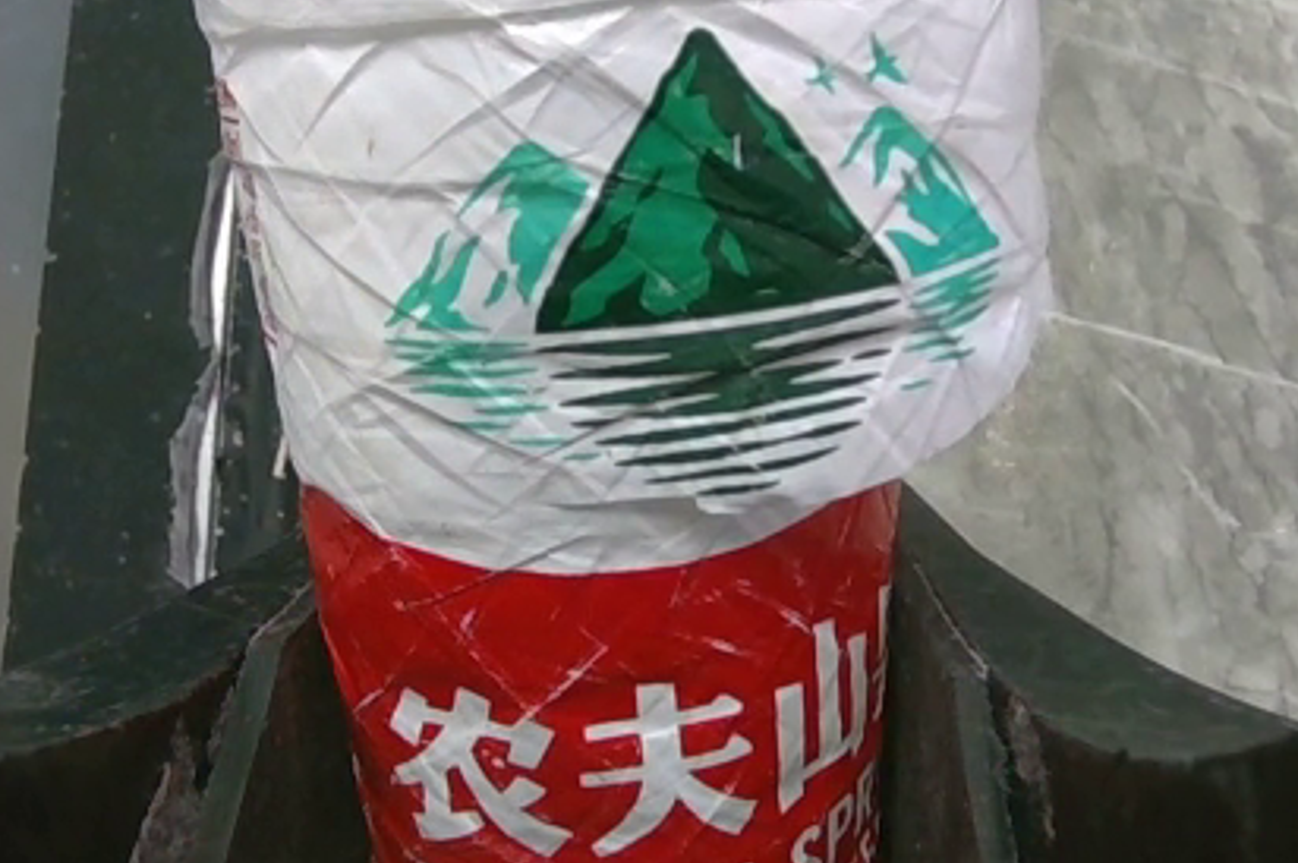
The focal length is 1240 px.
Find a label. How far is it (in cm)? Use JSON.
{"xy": [644, 206], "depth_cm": 6.9}
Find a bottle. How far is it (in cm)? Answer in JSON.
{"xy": [615, 1], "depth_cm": 6.7}
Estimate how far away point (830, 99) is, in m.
0.070
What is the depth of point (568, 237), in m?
0.070
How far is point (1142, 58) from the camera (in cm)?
33.5
